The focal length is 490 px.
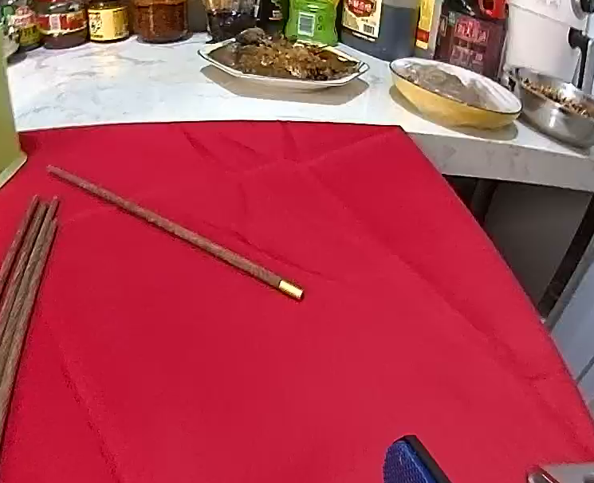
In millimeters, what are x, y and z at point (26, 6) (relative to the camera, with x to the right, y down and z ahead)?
(-427, -420, 677)

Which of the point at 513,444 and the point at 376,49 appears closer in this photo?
the point at 513,444

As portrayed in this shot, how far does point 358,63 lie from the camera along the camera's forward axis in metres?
0.652

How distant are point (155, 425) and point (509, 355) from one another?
0.218 meters

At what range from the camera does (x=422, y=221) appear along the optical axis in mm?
391

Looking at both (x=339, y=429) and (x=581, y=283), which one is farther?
(x=581, y=283)

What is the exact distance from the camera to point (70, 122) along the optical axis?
483 mm

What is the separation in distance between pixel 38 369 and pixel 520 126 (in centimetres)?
67.5

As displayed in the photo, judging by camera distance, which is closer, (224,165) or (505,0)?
(224,165)

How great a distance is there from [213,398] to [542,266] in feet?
2.832

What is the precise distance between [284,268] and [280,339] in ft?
0.201

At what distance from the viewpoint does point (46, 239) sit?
31.0cm

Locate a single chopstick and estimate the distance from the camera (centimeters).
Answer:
[178, 232], 33.1 centimeters

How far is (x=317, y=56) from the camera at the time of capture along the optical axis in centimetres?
65.9

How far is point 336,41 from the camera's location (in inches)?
32.83

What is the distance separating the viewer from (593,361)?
0.820 metres

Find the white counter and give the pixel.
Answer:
(141,90)

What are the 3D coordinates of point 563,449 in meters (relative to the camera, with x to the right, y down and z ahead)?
(0.161, 0.109, 0.236)

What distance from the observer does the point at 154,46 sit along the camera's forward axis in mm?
743
